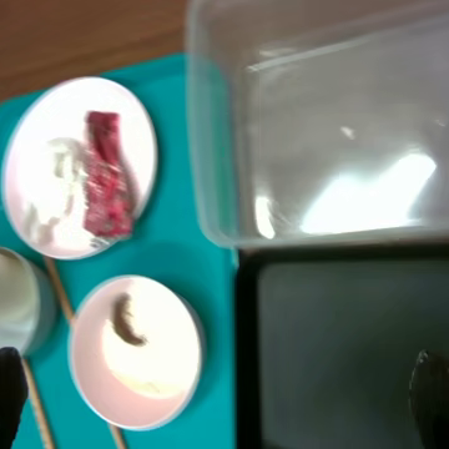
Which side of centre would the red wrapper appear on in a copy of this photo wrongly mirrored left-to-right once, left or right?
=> right
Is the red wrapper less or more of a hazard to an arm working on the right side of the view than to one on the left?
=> less
